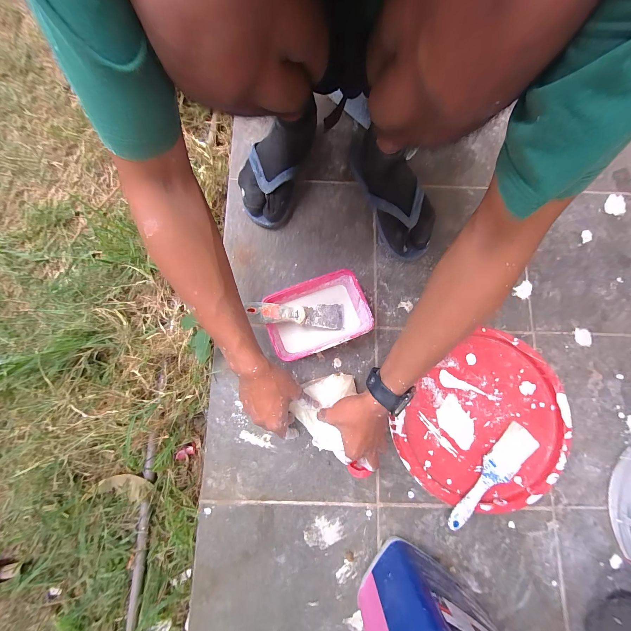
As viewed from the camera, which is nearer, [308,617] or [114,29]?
[114,29]

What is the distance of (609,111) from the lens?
153 mm

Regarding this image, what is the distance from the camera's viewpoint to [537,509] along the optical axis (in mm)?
457

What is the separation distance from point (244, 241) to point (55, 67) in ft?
2.27

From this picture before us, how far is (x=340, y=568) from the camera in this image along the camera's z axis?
1.445 ft

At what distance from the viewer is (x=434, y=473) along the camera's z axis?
0.46m

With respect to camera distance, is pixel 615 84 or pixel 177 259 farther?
pixel 177 259

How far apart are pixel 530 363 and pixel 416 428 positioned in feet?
0.78

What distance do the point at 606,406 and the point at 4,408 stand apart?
1.11m

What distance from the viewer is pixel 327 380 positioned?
0.47m

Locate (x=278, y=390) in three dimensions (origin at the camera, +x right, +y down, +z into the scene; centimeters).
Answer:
(-5.1, 10.3, 37.6)

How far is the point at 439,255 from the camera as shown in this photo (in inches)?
21.05

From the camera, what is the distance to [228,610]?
0.42 m

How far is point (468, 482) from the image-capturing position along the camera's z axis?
453mm

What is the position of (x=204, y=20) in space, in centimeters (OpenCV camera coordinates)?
(-7.0, -18.4, 17.2)

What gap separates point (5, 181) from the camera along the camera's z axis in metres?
0.62

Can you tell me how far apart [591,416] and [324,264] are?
1.820 ft

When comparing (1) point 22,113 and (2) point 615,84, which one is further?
(1) point 22,113

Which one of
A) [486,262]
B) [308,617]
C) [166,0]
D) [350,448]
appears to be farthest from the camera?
[308,617]

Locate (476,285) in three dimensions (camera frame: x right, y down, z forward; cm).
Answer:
(15.8, -2.9, 26.9)

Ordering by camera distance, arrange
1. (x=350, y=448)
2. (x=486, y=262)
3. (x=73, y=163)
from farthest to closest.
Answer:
(x=73, y=163), (x=350, y=448), (x=486, y=262)

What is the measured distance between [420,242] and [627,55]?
0.38 metres

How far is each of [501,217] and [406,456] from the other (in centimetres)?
38.5
